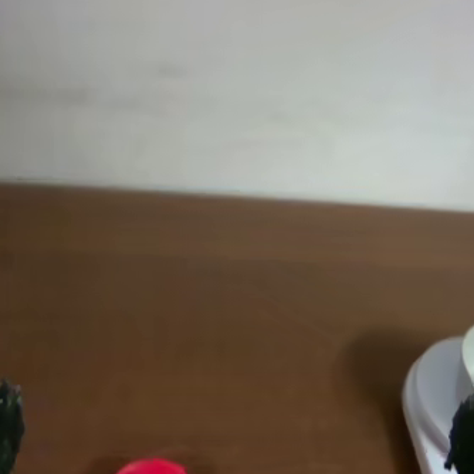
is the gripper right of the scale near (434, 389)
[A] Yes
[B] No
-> B
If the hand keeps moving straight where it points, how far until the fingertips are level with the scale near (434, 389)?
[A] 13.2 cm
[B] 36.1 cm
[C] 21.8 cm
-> C
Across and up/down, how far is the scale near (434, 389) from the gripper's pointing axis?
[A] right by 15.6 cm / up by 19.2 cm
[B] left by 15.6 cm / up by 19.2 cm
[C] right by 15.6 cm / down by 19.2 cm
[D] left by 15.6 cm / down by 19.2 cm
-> C
